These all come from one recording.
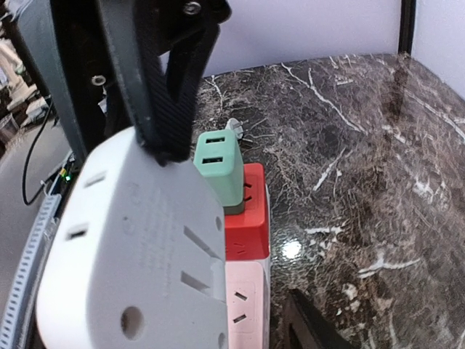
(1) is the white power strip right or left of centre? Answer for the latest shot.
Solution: left
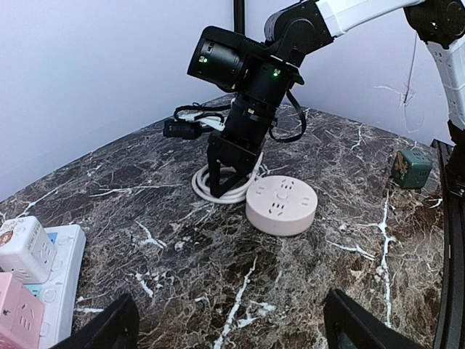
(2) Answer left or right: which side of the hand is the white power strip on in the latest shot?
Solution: left
